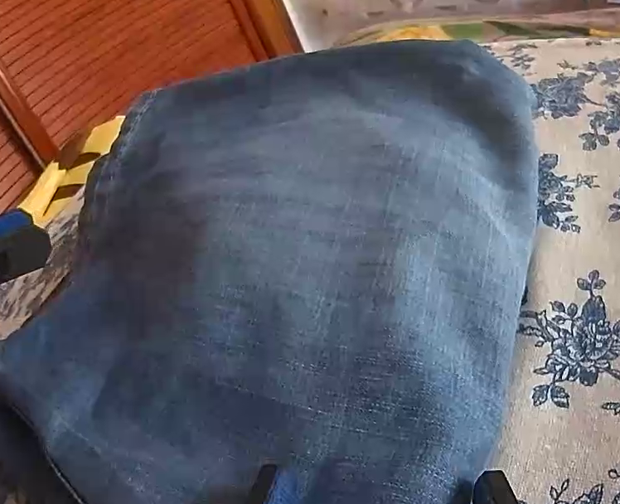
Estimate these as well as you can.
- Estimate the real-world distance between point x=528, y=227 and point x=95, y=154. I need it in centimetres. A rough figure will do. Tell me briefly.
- 78 cm
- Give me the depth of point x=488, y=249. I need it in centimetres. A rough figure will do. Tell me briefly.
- 16 cm, roughly.
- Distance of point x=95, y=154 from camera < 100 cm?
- Yes.
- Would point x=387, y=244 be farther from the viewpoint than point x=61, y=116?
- No.
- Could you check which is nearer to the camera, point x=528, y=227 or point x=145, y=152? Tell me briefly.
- Point x=528, y=227.
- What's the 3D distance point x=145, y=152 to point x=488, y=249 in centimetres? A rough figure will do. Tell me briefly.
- About 20 cm, straight-line.
